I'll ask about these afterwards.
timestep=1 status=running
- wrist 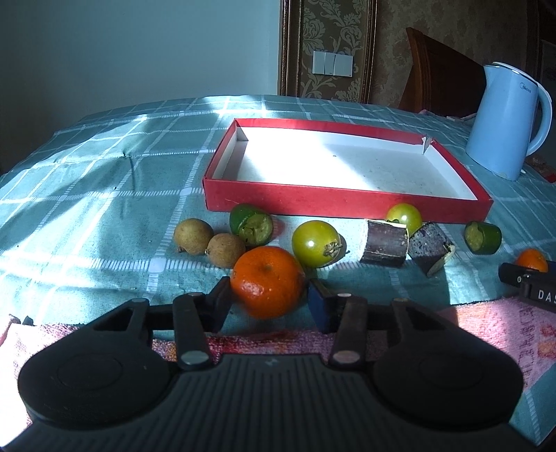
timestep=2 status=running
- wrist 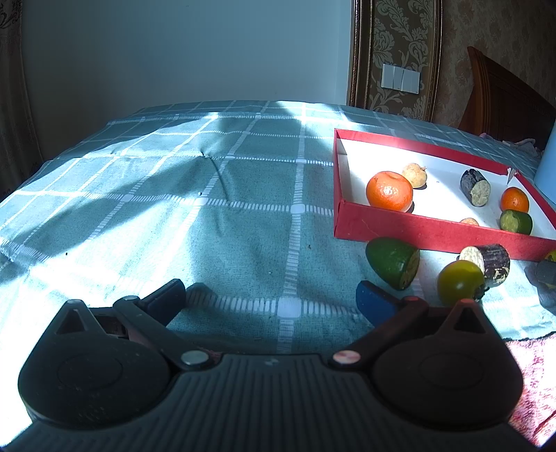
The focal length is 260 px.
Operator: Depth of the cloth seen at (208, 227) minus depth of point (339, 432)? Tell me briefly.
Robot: About 171 mm further away.
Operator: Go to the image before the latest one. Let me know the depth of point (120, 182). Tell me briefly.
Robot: It's roughly 278 mm from the lens.
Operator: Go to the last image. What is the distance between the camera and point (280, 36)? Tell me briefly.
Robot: It's 686 mm away.
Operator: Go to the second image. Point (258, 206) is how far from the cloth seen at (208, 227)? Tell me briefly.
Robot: I'd say 50 mm.
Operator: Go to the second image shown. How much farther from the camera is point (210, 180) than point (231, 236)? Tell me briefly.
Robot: My estimate is 74 mm.
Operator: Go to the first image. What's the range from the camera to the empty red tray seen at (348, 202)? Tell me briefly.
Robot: Around 217 mm.
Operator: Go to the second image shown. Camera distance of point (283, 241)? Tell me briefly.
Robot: It's about 195 mm away.
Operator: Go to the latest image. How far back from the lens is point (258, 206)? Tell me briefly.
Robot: It's roughly 233 mm from the lens.
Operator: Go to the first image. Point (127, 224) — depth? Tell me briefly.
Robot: The depth is 216 mm.
